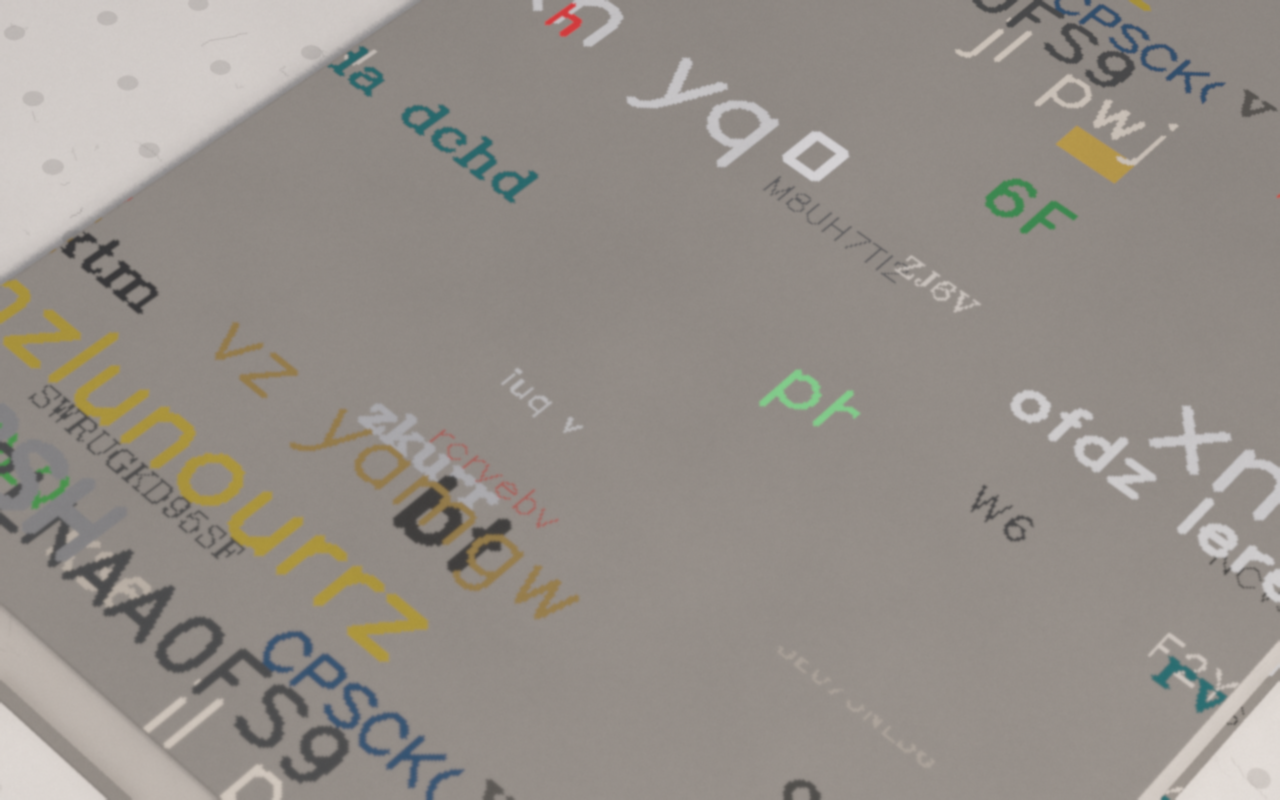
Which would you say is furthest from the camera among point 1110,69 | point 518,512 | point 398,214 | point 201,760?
point 1110,69

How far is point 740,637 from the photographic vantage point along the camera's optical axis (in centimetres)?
34.2

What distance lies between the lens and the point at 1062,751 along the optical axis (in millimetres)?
337

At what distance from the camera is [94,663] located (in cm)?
33.0

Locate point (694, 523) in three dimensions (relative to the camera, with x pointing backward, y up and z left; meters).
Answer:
(-0.353, -0.016, -0.007)

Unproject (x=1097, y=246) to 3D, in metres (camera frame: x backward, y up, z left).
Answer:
(-0.391, 0.022, -0.067)

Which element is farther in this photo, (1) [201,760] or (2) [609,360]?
(2) [609,360]

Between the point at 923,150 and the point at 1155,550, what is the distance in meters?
0.076

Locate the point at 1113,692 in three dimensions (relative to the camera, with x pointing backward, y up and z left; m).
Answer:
(-0.343, -0.038, -0.061)

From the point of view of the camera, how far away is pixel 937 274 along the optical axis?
15.13 inches

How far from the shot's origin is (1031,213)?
39.4cm

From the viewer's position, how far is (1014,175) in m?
0.398

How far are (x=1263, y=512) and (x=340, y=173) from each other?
5.44 inches

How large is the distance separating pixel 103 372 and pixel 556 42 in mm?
91

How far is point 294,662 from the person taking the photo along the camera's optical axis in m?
0.333

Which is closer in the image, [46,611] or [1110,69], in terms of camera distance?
[46,611]

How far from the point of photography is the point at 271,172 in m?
0.383

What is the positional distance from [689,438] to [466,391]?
3.1 centimetres

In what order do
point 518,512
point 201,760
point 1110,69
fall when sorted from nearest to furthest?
point 201,760 < point 518,512 < point 1110,69

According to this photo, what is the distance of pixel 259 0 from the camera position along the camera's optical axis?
1.456ft

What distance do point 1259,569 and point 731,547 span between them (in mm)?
71

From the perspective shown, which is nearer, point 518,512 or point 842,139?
point 518,512

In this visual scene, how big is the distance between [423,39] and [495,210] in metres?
0.036
